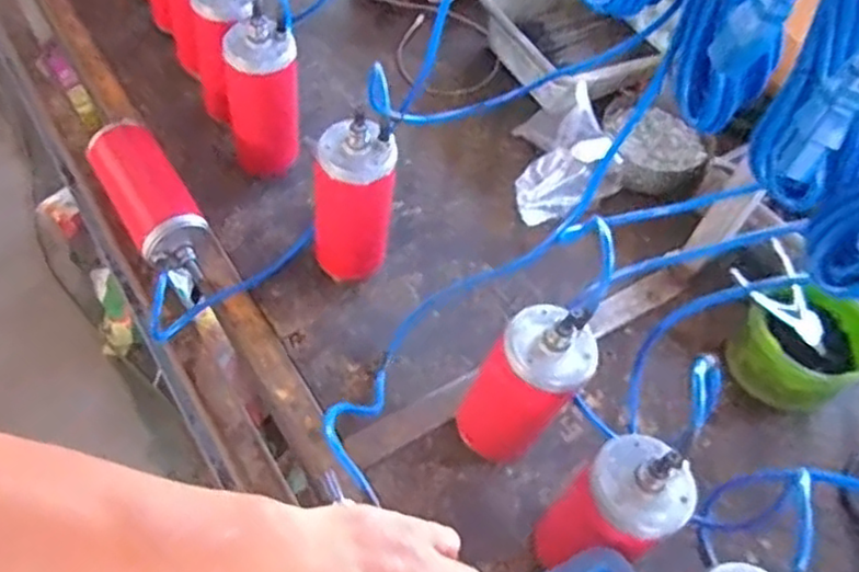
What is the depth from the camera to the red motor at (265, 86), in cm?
83.9
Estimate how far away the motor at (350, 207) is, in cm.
76.9
